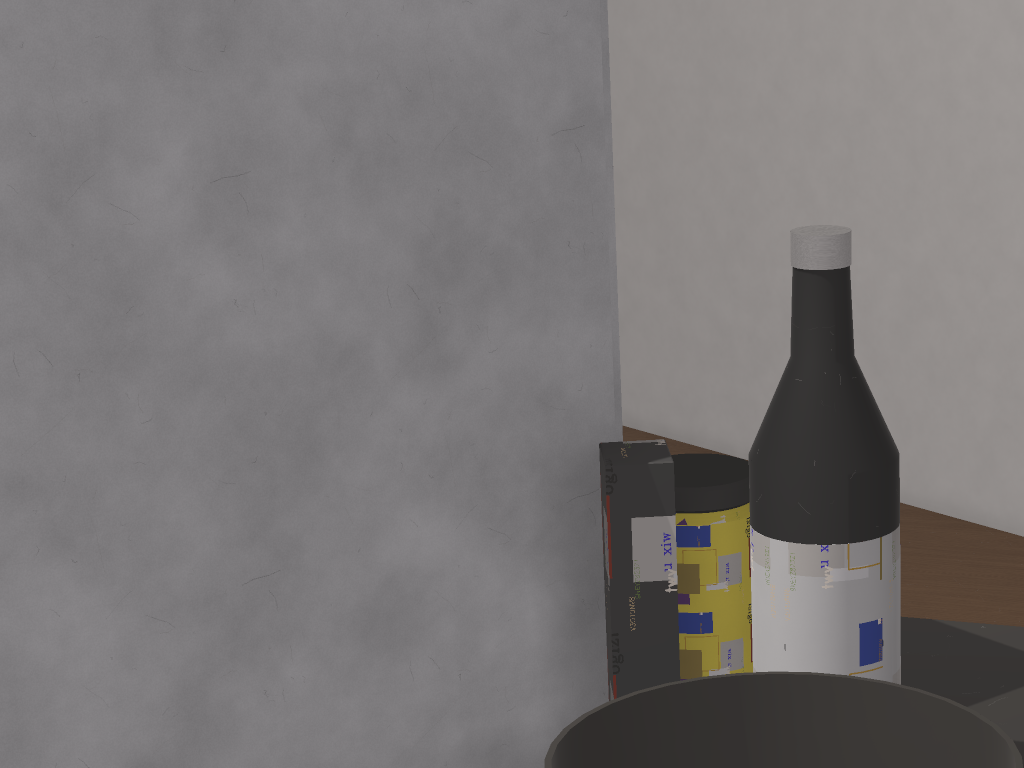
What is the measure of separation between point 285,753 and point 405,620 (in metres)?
0.09

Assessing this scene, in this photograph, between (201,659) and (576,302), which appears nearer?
(201,659)

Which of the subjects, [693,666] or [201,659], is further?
[693,666]

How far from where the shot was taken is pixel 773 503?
1110mm

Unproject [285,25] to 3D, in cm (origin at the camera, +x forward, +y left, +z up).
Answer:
(104.3, 10.6, 16.8)

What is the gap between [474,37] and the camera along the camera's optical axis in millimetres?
1106

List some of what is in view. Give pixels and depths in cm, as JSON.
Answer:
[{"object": "bottle", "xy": [824, 491], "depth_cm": 109.5}]

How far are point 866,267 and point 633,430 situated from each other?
845 mm

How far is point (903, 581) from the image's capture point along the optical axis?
153.98 inches

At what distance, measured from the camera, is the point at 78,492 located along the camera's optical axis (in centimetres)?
102.2

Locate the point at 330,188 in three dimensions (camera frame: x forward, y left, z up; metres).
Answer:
(1.072, 0.087, 0.094)

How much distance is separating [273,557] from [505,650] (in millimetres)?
158

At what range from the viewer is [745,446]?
185.08 inches

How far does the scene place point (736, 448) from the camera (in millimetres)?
4725

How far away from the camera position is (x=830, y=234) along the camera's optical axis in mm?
1090

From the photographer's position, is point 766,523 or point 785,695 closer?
point 785,695

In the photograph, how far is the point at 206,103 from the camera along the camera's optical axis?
3.367ft

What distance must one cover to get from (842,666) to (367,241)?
0.32m
